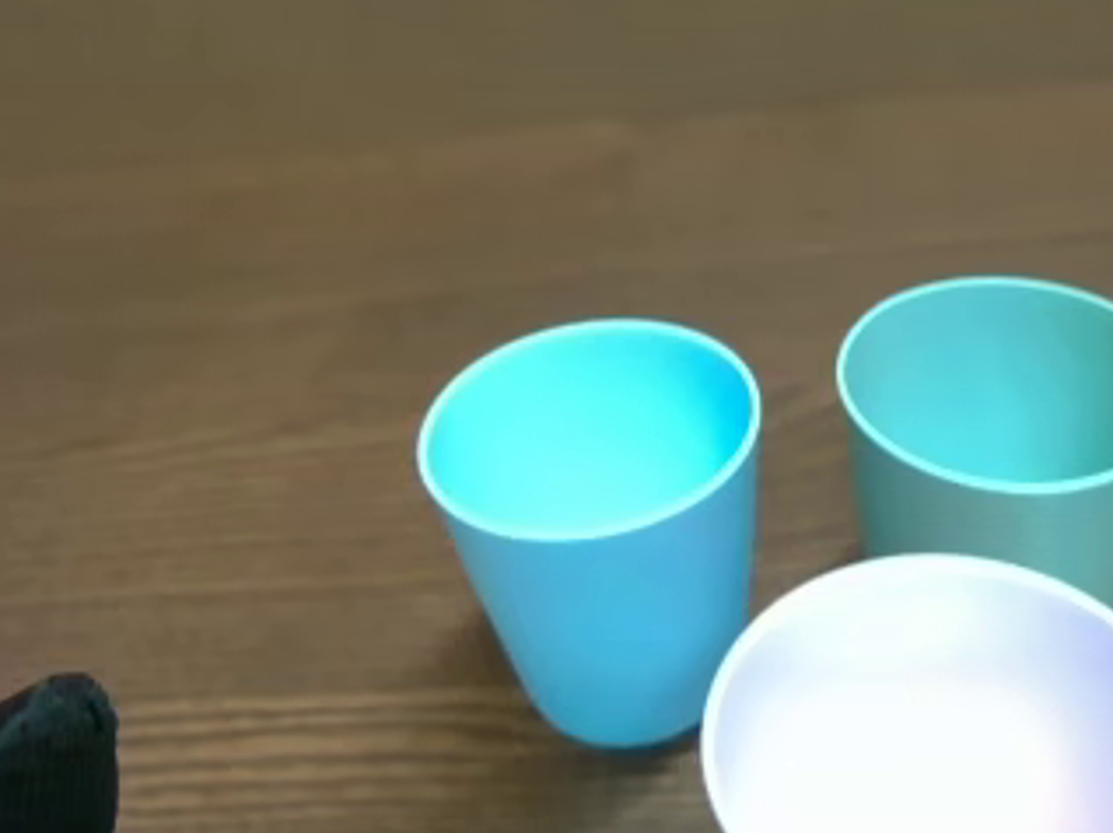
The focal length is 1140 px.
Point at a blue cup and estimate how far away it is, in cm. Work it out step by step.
Position in the image: (589, 432)
Endpoints: (588, 323), (588, 743)
Size in pixels = 743 - 323 = 420 px
Physical size ≈ 10.1 cm
Distance from the camera = focal length * physical size / size in pixels = 1140 * 10.1 / 420 = 27.4 cm
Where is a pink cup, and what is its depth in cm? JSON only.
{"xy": [953, 733], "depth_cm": 21.9}
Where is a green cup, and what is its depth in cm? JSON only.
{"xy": [1016, 393], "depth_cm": 29.4}
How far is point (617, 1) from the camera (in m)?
0.567
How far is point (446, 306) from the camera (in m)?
0.461
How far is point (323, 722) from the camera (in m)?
0.293
